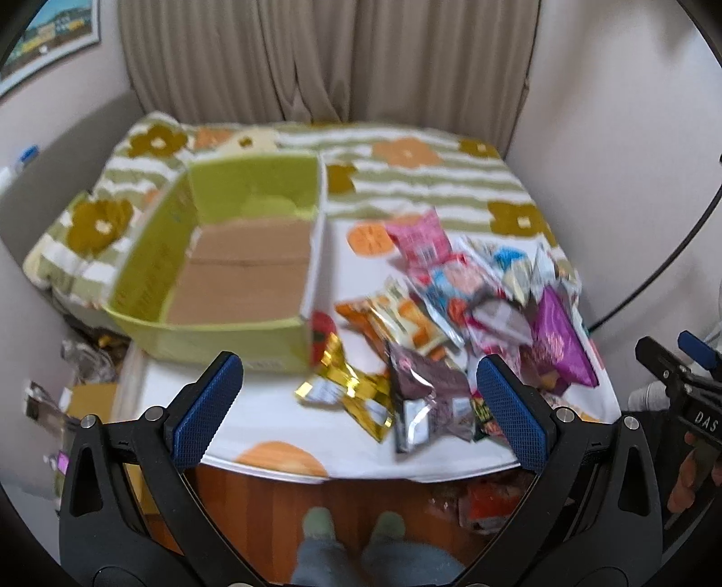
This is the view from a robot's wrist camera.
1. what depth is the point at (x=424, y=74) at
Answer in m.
1.094 metres
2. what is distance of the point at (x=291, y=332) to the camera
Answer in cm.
25.3 centimetres
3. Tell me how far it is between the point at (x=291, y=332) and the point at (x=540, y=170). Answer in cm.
131.8 centimetres
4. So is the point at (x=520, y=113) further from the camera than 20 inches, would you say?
yes
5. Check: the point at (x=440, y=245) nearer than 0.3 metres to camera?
no
